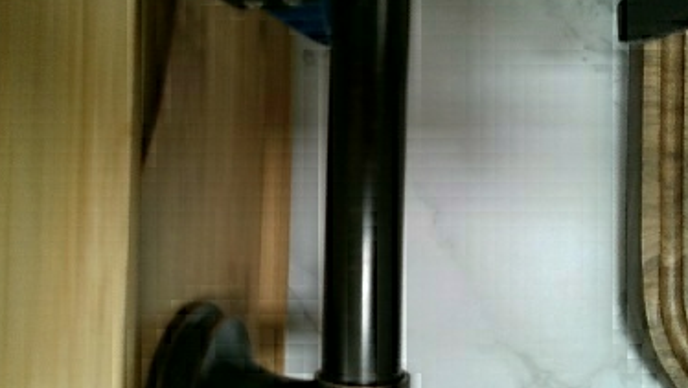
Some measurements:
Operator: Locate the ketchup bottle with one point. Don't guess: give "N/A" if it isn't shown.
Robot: N/A
